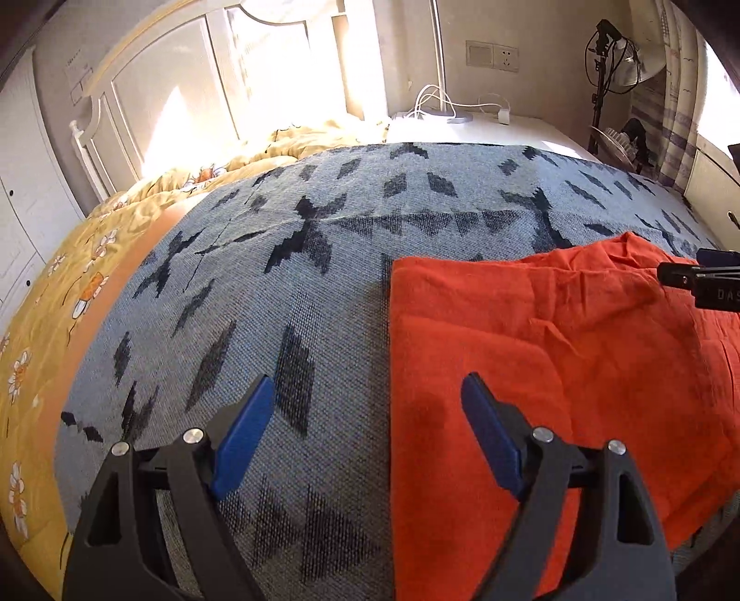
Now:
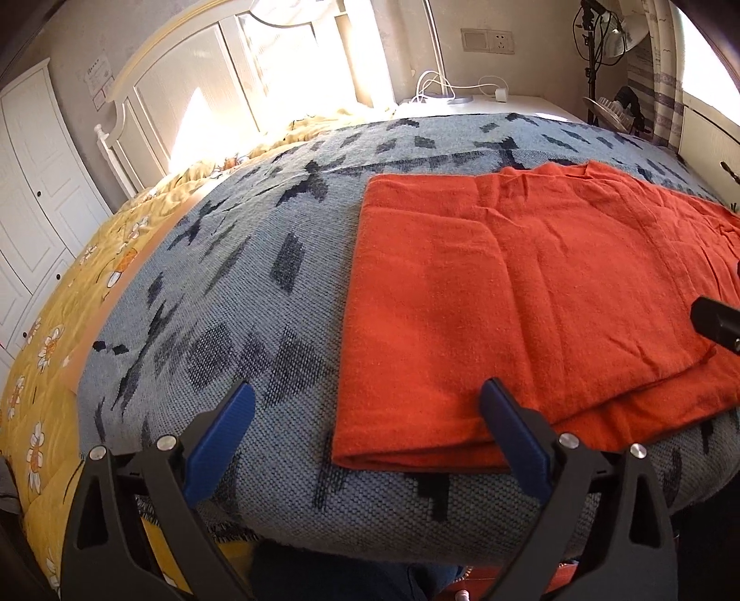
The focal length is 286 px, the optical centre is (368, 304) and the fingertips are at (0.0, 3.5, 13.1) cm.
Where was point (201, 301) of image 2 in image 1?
[183, 418]
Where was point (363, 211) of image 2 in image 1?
[396, 321]
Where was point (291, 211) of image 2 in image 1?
[285, 286]
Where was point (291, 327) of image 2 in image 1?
[316, 490]
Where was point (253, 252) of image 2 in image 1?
[243, 353]
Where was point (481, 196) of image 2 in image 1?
[538, 303]
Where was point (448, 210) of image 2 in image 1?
[503, 325]
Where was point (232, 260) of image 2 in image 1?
[216, 362]
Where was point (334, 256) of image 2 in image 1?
[356, 382]
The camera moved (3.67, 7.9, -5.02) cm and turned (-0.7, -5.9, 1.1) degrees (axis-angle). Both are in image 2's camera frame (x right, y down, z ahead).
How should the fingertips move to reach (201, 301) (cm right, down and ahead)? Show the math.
Match in image 1: (183, 418)
Lens distortion: too large to triangulate
Depth by eye ≈ 21.4 cm
Right of the camera ≈ -14.2 cm
Down from the camera ≈ -0.3 cm
Offset = (right, down, depth) - fingertips = (-14.2, -0.3, 21.4) - (0.0, 3.5, 13.1) = (-14.2, -3.8, 8.3) cm
Between the fingers? no
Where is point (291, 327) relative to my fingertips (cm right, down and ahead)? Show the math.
Match in image 1: (316, 490)
Lens distortion: too large to triangulate
Depth by eye ≈ 17.4 cm
Right of the camera = (x - centre x) * depth / focal length = (291 - 368) * 17.4 / 286 = -4.7 cm
Down from the camera = (y - centre y) * depth / focal length = (327 - 304) * 17.4 / 286 = 1.4 cm
Offset = (right, down, depth) - fingertips = (-4.7, 1.4, 17.4) - (0.0, 3.5, 13.1) = (-4.7, -2.1, 4.3) cm
Between the fingers? no
